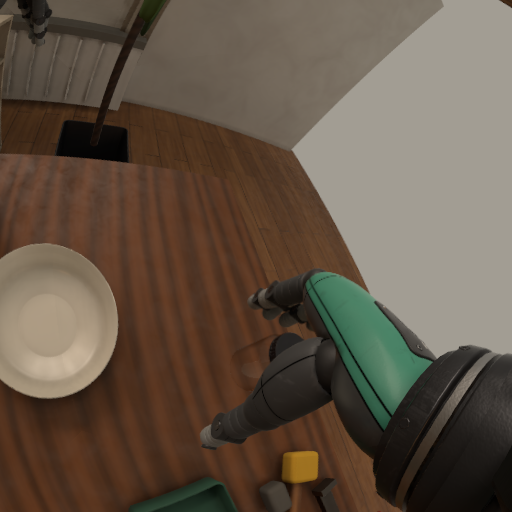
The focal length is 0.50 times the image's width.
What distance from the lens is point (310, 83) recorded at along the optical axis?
2349 millimetres

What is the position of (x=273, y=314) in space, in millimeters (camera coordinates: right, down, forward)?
(15, 50, 218)

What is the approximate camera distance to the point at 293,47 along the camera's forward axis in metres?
1.883

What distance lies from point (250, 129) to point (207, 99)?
0.702 metres

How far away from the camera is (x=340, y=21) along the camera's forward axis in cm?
166.0

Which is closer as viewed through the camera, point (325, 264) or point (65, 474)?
point (65, 474)

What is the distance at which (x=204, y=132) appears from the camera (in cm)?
230.9

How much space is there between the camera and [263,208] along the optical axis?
7.242 feet

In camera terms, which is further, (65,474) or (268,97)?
(268,97)

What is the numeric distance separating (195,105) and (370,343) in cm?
268.6

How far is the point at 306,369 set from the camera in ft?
0.292

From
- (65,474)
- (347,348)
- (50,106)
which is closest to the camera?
(347,348)

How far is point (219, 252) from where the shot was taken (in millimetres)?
577

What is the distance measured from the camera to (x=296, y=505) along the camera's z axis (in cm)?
32.3

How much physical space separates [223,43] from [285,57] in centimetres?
64.5

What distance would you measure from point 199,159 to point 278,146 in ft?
4.946

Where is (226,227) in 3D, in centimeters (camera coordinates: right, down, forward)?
(-7.3, -7.0, 63.3)

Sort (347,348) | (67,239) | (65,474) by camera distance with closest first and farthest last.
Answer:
(347,348), (65,474), (67,239)

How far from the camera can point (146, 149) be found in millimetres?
1716

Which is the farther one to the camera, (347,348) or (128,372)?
(128,372)

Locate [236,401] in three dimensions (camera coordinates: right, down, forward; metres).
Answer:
(-0.035, 0.263, 0.415)

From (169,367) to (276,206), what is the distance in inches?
82.68

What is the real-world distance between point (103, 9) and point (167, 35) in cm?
58.8
